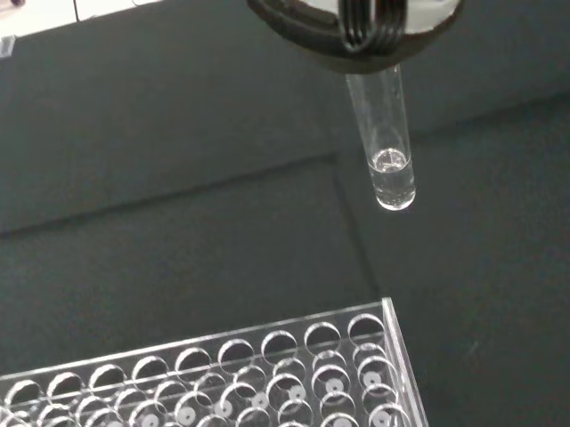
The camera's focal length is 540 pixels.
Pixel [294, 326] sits 0.347 m from the camera.
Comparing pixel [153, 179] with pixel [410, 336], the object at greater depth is pixel [153, 179].
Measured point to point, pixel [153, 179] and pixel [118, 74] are 0.172 m apart.
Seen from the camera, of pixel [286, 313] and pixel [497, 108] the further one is pixel [497, 108].
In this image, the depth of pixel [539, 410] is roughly 0.291 m.
